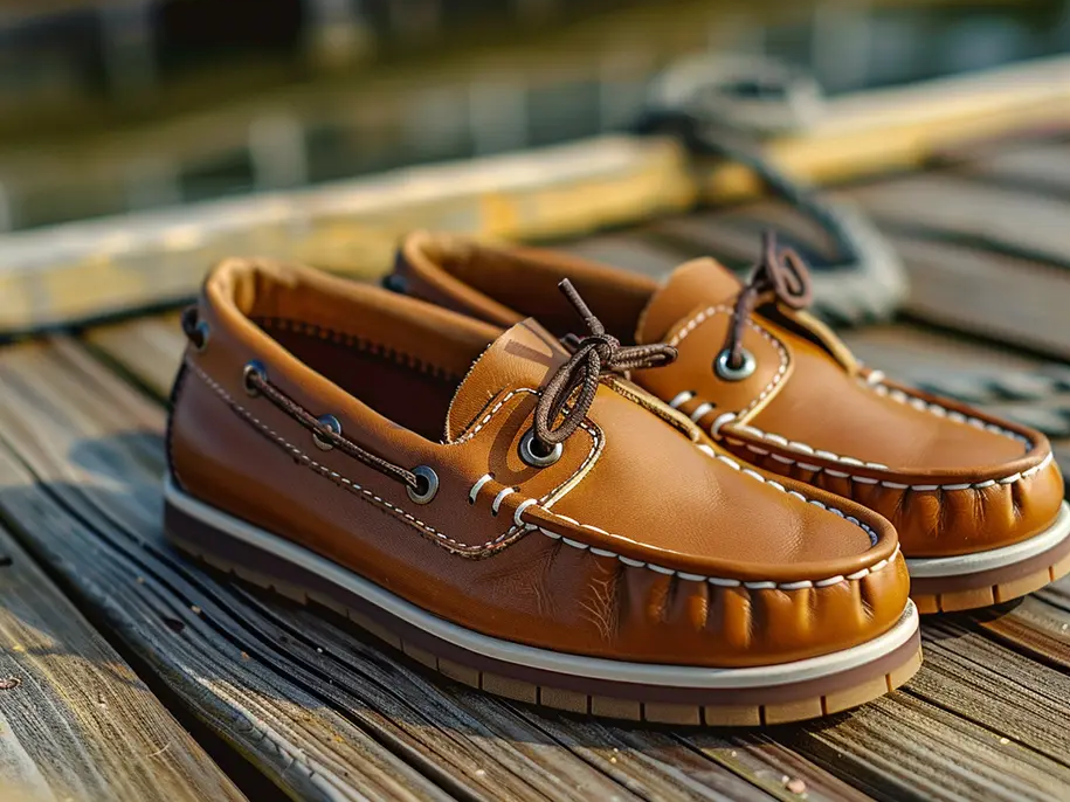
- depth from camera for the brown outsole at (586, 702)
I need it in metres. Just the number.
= 0.622
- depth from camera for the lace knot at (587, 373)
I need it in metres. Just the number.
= 0.640
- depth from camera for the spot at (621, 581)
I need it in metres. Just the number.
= 0.615
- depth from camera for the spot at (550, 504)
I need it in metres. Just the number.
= 0.628
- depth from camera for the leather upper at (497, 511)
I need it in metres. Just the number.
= 0.629
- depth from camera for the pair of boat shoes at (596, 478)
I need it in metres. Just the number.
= 0.633
